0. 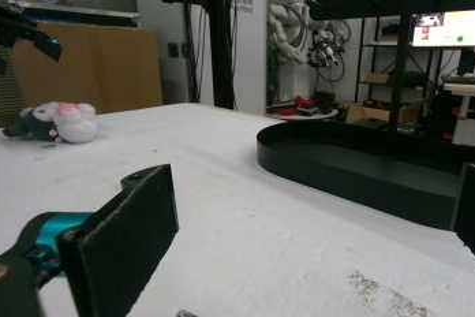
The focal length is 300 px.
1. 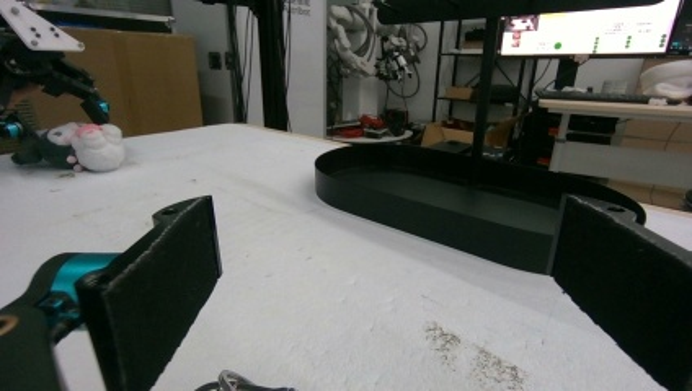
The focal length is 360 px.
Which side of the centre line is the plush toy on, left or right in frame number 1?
left

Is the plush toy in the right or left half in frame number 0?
left

